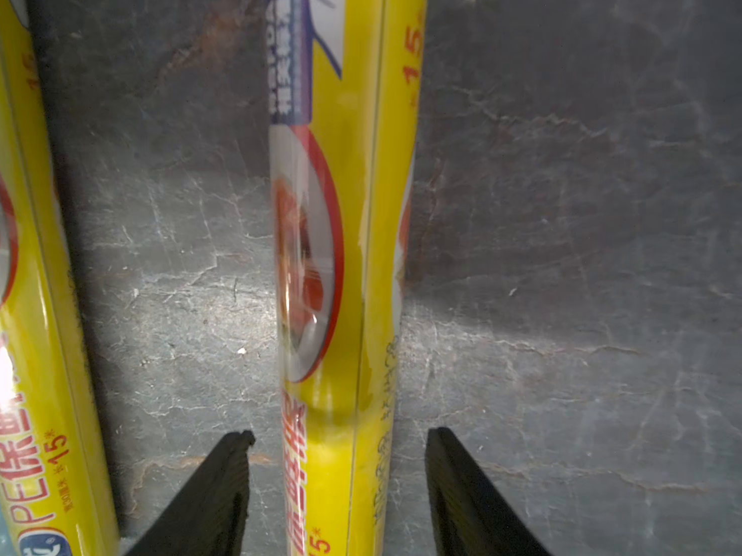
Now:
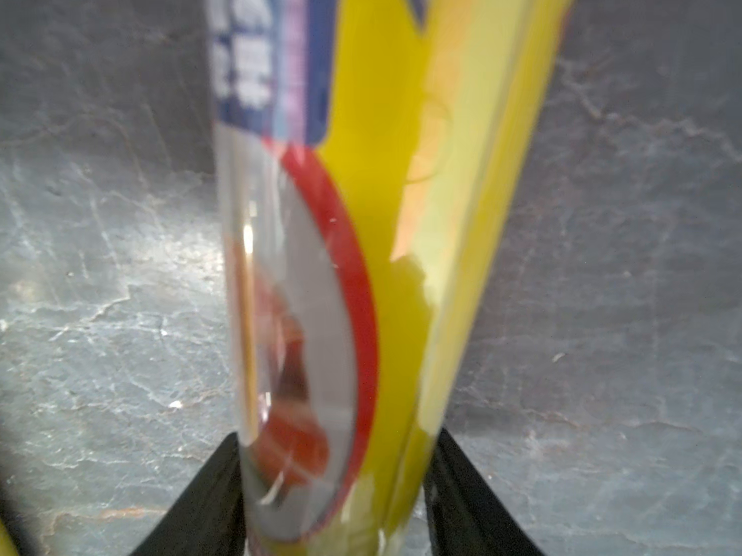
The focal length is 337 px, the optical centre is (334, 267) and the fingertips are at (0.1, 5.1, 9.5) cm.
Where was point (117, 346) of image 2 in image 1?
[206, 304]
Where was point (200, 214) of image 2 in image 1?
[262, 203]
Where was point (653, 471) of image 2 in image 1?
[621, 398]
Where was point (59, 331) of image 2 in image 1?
[170, 294]
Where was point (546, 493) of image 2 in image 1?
[535, 426]
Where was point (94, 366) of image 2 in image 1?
[189, 321]
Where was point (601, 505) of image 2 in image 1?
[587, 438]
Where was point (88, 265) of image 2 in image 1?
[193, 244]
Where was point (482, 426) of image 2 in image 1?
[468, 358]
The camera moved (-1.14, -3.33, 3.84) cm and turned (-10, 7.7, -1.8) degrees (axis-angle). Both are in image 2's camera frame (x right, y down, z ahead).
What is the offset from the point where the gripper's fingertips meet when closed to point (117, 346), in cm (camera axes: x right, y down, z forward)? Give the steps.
Match in image 1: (206, 304)
Lens distortion: small
Without the rotation = (206, 304) rotated by (10, -7.7, 1.8) degrees = (151, 240)
Disparity in y = 240 - 346 = -106 px
Pixels from centre = 240 - 267 = -27 px
Depth = (focal length · move down - pixels from centre · move ahead) / disparity = (337 · (-3.33) - (-27) · 3.84) / (-106) = (-1122.21 - (-103.68)) / (-106) = -1018.53 / (-106) = 9.6 cm
Right of the camera ≈ -6.2 cm
Down from the camera ≈ 2.1 cm
Offset = (right, down, depth) - fingertips = (-6.2, 2.1, 9.6) - (0.1, 5.1, 9.5) = (-6.3, -3.0, 0.1) cm
Is that point where the fingertips would close? no
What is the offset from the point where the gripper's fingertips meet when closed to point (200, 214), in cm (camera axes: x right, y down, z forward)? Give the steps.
Match in image 1: (262, 203)
Lens distortion: small
Without the rotation = (262, 203) rotated by (10, -7.7, 1.8) degrees = (211, 132)
Disparity in y = 132 - 214 = -82 px
Pixels from centre = 132 - 267 = -135 px
Depth = (focal length · move down - pixels from centre · move ahead) / disparity = (337 · (-3.33) - (-135) · 3.84) / (-82) = (-1122.21 - (-518.4)) / (-82) = -603.81 / (-82) = 7.4 cm
Right of the camera = (x - centre x) · depth / focal length = (200 - 334) · 7.4 / 337 = -2.9 cm
Down from the camera = (y - centre y) · depth / focal length = (214 - 267) · 7.4 / 337 = -1.2 cm
Offset = (right, down, depth) - fingertips = (-2.9, -1.2, 7.4) - (0.1, 5.1, 9.5) = (-3.0, -6.3, -2.1) cm
Is that point where the fingertips would close? no
